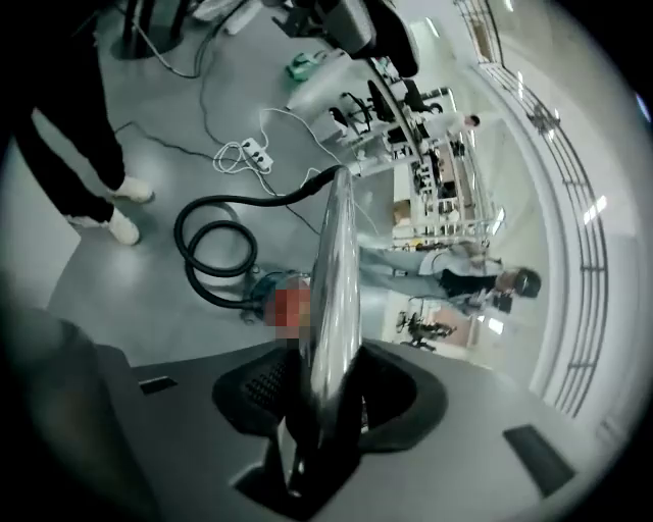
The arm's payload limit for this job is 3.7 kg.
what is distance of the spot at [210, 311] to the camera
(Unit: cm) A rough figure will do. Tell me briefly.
The spot at [210, 311] sits 72 cm from the camera.
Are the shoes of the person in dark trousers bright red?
No, they are white.
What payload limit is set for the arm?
The arm's payload limit is set to 3.7 kg.
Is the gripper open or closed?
It looks closed, though its tips are hard to see.
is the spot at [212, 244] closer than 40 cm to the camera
no
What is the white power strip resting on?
The white power strip is resting on the grey floor.
